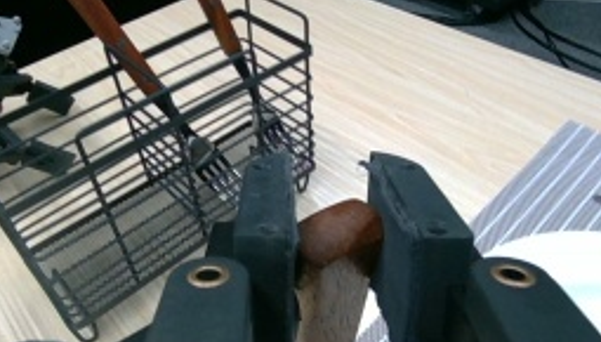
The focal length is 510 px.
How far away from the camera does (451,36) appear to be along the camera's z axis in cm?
57.5

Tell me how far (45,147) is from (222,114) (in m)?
0.160

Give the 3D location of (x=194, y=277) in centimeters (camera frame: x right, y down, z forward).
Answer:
(-1.5, 1.5, 7.0)

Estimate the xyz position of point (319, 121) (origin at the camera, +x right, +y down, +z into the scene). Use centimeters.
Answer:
(1.7, -4.6, 47.7)

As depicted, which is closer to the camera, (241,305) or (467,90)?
(241,305)

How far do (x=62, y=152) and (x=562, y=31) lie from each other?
5.763ft

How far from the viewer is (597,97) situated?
47.9cm

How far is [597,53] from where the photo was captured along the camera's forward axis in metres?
1.622

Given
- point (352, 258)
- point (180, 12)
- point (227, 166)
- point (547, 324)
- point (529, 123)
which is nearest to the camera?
point (547, 324)

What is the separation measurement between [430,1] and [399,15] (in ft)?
4.599

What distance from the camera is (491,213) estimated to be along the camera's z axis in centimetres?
38.3

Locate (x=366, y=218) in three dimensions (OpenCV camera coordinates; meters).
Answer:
(0.012, 0.009, 0.096)

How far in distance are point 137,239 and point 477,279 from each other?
34.7 cm

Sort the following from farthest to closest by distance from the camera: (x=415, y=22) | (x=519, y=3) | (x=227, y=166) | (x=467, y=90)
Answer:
1. (x=519, y=3)
2. (x=415, y=22)
3. (x=467, y=90)
4. (x=227, y=166)

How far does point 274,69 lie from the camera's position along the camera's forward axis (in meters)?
0.309

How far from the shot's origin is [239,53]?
35.9 cm

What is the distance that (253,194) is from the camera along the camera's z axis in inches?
3.51

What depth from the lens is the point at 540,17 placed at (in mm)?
1818

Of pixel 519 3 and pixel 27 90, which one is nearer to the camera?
pixel 27 90

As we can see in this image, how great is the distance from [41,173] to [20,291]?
0.127 metres

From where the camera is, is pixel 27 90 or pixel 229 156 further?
pixel 27 90

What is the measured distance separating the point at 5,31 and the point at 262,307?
419 mm

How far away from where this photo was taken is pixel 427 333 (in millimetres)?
81
